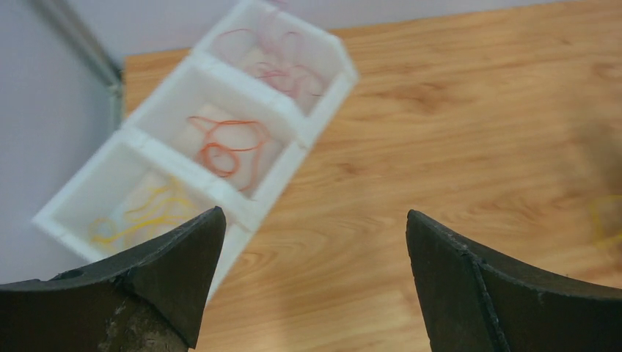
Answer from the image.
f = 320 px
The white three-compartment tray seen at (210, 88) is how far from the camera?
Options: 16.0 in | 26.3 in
16.0 in
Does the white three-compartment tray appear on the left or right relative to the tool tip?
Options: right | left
left
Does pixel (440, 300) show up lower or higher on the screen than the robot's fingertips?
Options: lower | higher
lower
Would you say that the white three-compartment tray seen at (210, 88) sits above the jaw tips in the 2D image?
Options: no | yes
yes
